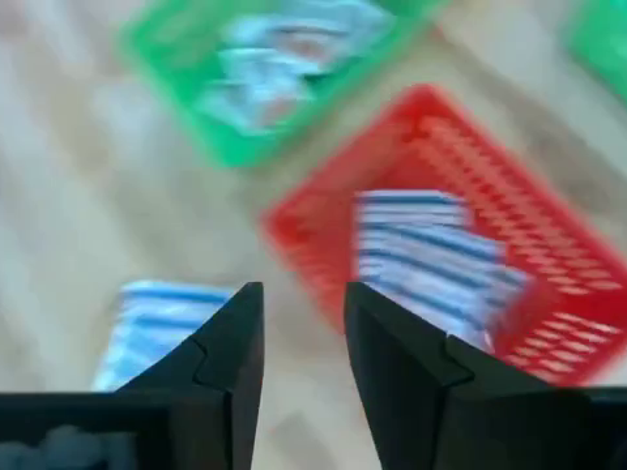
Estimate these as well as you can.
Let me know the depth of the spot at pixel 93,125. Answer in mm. The camera is 298 millimeters from the spot at pixel 93,125.
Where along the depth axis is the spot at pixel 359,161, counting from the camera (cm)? Depth: 24.0 centimeters.
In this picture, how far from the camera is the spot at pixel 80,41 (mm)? Close to 311 millimeters.
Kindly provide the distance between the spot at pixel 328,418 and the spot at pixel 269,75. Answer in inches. I get 8.7 inches.
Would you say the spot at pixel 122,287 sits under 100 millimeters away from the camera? no
